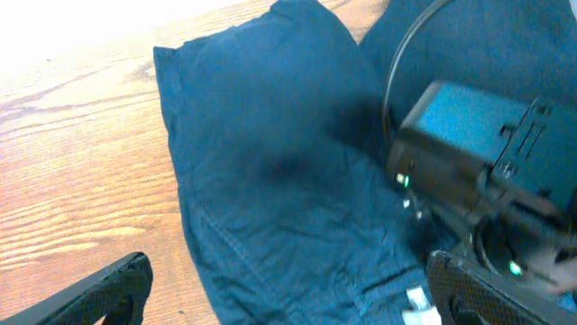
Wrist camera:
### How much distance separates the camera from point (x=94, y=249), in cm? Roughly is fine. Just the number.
35

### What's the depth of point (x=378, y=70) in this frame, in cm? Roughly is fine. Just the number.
40

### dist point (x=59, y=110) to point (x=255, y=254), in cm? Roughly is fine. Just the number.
39

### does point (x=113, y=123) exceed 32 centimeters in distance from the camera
yes

